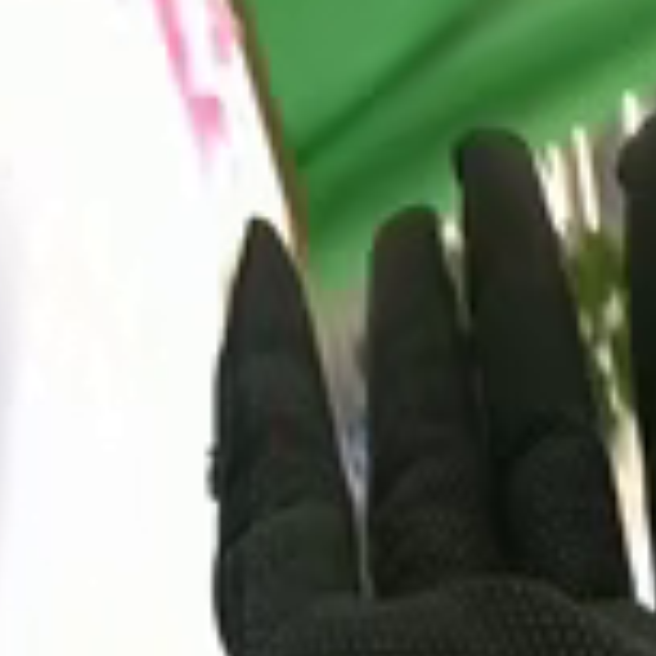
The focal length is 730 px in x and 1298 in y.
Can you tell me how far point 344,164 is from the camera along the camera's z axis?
1617mm

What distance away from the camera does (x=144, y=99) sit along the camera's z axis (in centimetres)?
33.7

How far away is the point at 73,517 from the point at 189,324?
0.112 meters

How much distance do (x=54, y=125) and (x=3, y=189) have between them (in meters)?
0.036

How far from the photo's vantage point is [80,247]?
26.4 cm

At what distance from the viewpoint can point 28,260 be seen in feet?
0.775

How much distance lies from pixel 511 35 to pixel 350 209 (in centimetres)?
41.5

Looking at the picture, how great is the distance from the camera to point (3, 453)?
20.9 cm

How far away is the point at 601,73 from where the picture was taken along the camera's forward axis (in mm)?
1516

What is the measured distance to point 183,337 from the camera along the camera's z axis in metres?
0.328

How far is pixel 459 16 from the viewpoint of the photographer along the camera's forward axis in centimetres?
152.4

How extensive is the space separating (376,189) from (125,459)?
1.389 metres

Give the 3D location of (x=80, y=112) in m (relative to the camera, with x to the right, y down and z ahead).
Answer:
(-0.086, -0.044, 0.283)

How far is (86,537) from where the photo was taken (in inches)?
9.27

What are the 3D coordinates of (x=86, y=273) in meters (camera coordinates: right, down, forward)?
(-0.079, -0.011, 0.266)

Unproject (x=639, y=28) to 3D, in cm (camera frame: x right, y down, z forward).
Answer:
(67.9, -37.0, 148.6)
